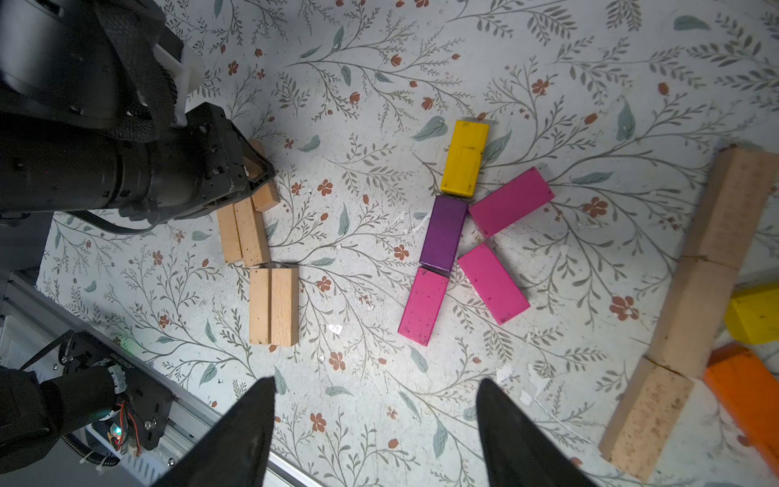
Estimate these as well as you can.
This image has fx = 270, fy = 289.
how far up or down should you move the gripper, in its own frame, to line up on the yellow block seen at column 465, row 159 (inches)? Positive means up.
1.5
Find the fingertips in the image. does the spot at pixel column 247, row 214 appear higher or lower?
higher
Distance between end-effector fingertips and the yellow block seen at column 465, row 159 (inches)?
7.9
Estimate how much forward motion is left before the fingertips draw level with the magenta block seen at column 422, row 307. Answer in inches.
5.1
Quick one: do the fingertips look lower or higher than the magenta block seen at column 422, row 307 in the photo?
lower
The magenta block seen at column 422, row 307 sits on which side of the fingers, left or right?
right
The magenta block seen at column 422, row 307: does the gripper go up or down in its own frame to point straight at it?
down
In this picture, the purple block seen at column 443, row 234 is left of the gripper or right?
right
